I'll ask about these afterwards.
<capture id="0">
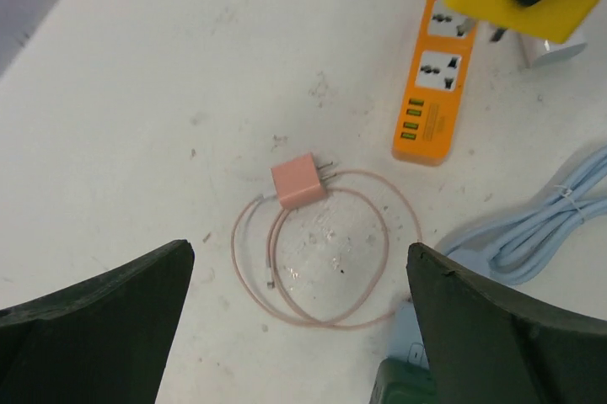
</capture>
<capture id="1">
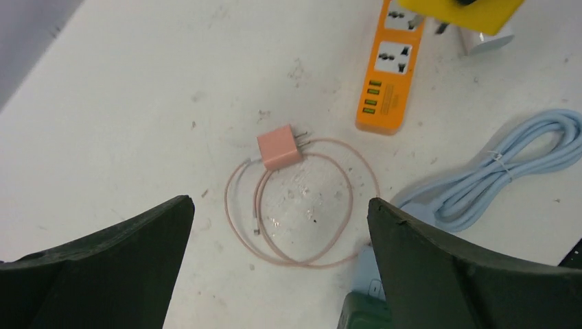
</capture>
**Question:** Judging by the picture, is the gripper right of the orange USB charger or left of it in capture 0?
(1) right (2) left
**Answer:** (2) left

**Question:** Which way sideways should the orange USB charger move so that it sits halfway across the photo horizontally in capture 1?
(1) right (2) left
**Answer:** (2) left

